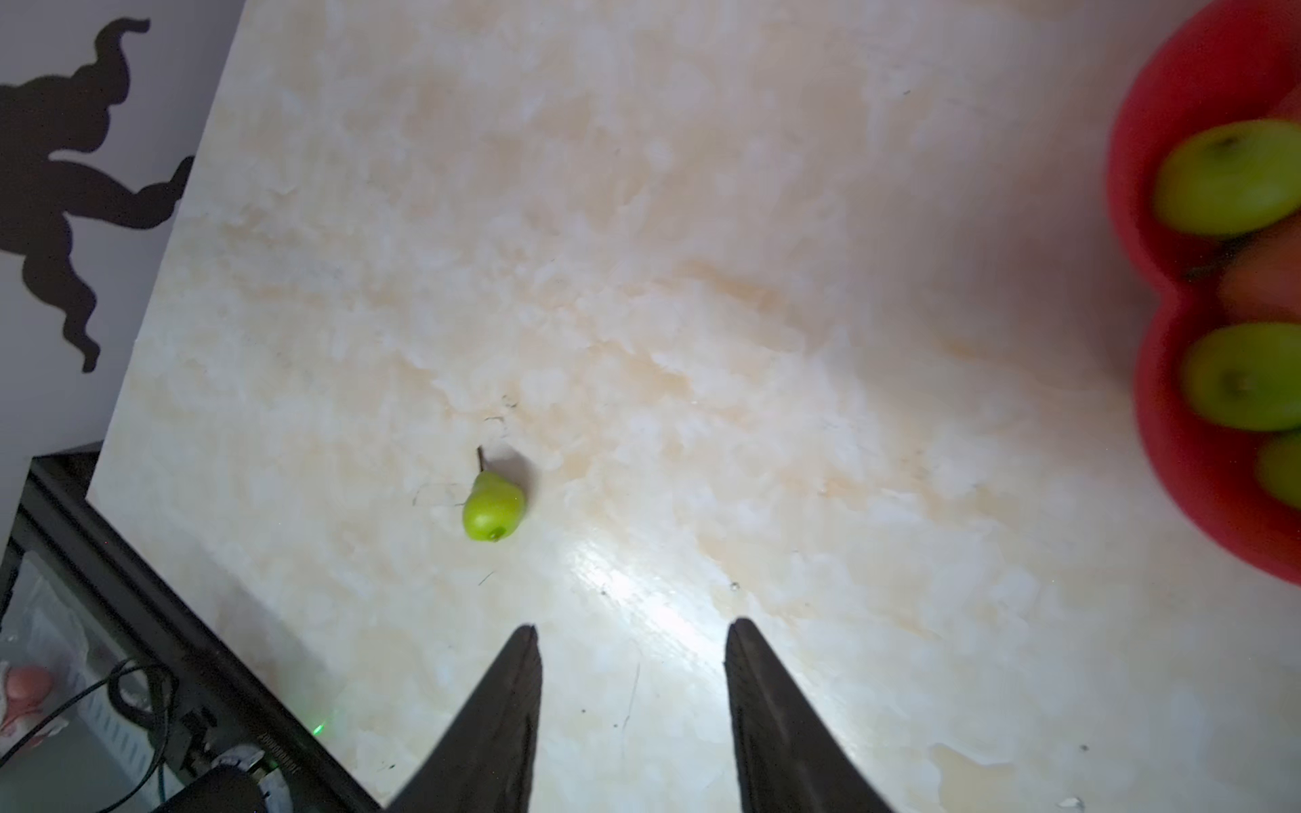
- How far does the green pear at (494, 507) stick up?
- It stands 28mm high.
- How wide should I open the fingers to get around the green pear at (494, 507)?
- Best guess: 27mm.
